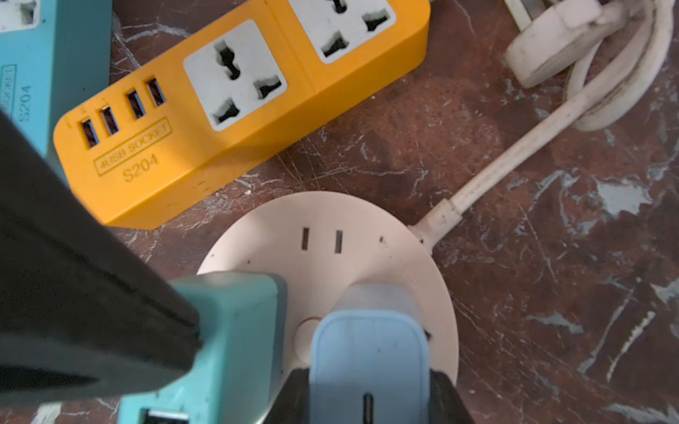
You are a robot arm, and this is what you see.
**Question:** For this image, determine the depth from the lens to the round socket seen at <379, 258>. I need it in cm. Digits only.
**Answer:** 12.9

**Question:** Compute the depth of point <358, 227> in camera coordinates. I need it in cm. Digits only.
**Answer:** 13.1

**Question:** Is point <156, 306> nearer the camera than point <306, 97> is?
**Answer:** yes

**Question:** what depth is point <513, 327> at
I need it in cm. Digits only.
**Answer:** 14.9

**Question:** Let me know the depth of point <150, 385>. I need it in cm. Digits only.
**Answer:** 8.1

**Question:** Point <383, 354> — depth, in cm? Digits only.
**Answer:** 8.5

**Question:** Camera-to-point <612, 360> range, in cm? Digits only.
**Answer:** 14.2

